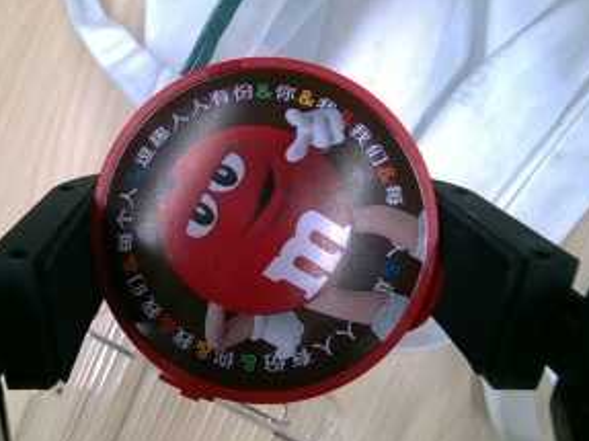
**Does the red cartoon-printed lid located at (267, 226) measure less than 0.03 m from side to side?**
Nope

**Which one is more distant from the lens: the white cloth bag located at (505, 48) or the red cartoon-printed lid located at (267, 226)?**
The white cloth bag

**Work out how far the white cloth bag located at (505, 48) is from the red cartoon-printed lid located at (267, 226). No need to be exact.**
23 cm

